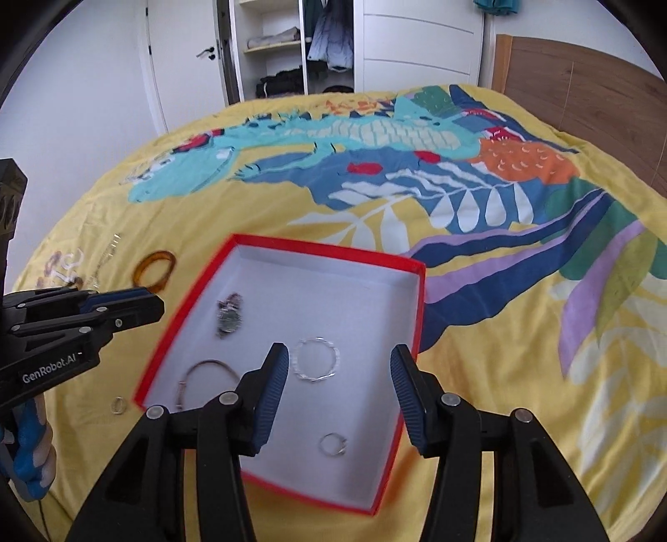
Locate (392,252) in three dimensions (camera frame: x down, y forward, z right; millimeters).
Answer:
(-36, 281, 59)

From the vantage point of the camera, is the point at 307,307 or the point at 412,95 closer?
the point at 307,307

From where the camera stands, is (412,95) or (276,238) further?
(412,95)

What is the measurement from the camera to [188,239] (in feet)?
1.045

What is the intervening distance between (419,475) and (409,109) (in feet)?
3.185

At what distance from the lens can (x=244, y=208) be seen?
35.0 cm

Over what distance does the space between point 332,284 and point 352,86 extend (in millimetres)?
1901

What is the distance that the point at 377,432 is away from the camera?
0.168 meters

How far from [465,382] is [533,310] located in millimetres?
121

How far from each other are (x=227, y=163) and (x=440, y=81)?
135.6 centimetres

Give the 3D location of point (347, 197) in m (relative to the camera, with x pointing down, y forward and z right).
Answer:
(-0.122, 0.349, 0.012)

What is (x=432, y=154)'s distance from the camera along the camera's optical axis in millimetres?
456

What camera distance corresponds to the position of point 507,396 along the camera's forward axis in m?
0.165

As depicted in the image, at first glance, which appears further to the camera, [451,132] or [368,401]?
[451,132]

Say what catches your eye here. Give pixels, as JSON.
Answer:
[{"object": "wooden headboard", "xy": [584, 91]}, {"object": "box", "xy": [411, 300]}, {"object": "open wardrobe", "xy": [291, 50]}, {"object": "silver bracelet", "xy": [315, 359]}, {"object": "small ring", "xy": [119, 404]}]

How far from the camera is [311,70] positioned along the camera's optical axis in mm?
1134

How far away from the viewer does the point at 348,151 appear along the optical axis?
46.7cm

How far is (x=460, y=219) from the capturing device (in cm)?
31.0
